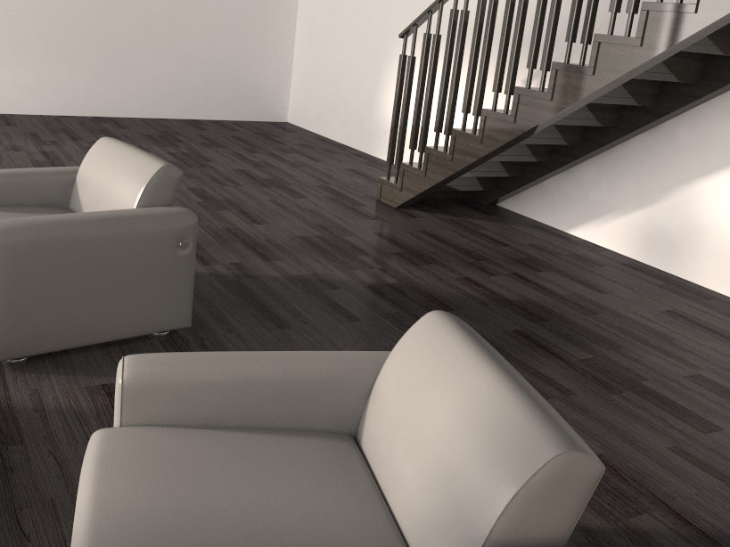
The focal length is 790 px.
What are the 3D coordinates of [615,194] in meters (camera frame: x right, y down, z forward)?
(1.71, -0.54, 5.44)

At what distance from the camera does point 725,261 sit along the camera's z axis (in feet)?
15.7

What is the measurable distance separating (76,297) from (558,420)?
2055mm

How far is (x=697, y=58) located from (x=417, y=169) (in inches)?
76.9

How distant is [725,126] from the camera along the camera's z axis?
4709mm

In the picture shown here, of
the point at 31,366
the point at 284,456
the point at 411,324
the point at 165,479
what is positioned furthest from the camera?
the point at 411,324

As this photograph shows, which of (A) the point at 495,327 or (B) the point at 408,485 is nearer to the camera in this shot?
(B) the point at 408,485

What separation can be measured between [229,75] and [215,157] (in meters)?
2.43

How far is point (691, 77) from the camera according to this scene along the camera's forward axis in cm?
464

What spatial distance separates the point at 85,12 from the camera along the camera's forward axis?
8068 mm

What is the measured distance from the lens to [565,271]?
4.90 meters

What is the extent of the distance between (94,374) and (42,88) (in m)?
6.19

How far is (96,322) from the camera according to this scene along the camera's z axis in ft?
9.95

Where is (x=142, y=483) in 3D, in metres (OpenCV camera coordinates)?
(-0.45, 0.43, 1.62)

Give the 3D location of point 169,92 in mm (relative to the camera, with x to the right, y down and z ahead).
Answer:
(-2228, -2068, 8819)

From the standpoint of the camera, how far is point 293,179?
6531 mm

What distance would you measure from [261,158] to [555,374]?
4.49 meters

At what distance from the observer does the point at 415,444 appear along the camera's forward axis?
5.52ft

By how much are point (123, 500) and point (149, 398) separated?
31 centimetres

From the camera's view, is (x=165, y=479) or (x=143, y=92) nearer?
(x=165, y=479)

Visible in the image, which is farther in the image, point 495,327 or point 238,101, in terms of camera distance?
point 238,101

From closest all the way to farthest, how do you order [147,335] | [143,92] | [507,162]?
[147,335] → [507,162] → [143,92]

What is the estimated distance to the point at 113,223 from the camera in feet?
9.71
